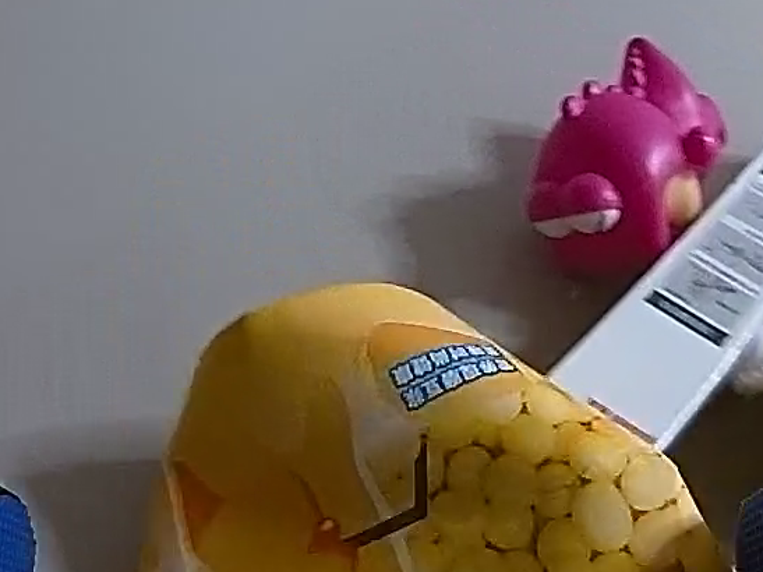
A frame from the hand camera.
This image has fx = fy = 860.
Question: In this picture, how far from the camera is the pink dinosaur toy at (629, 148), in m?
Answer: Approximately 0.180 m.

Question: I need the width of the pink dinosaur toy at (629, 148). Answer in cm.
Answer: That'd be about 3.8 cm.

